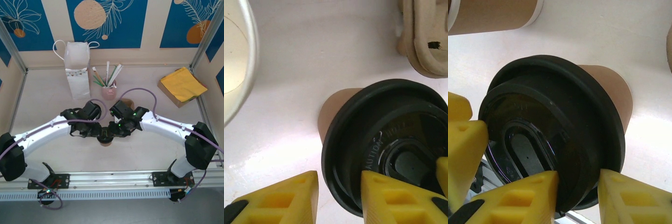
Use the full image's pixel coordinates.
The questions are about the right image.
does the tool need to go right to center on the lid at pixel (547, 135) no
